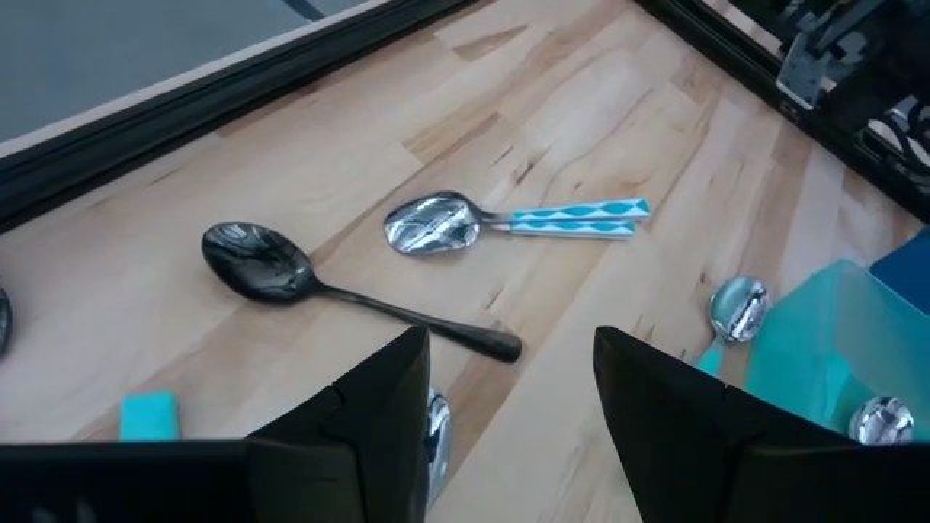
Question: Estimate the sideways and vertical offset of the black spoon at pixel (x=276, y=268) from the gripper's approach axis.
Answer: The sideways and vertical offset from the gripper's axis to the black spoon at pixel (x=276, y=268) is 103 mm to the left and 23 mm down.

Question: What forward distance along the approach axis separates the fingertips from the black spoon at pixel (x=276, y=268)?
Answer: The black spoon at pixel (x=276, y=268) is 115 mm ahead.

